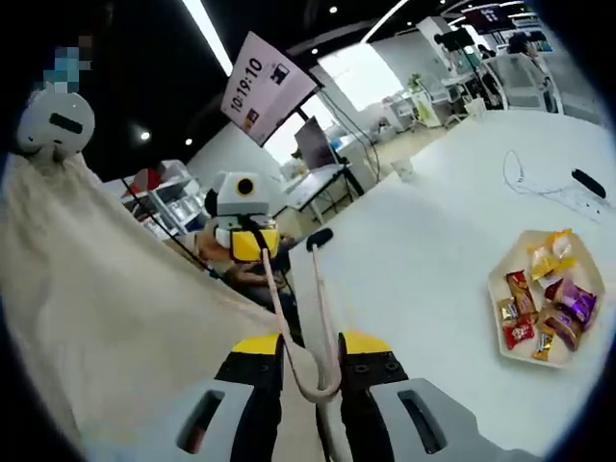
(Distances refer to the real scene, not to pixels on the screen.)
Q: Between point (465, 258) and point (261, 369), how far is it?
A: 35.6 cm.
Q: What is the depth separation between point (328, 151) and point (320, 174), the farther of the two?
A: 14.7 cm.
Q: I'm trying to figure out how much farther back point (195, 112) is than point (465, 258). Any idea?
A: 262.1 cm.
Q: What is the true 3D distance from point (191, 129) to point (359, 377)?
A: 466.2 cm.
Q: Which one is closer up, point (359, 377) or point (191, 129)?
A: Point (359, 377).
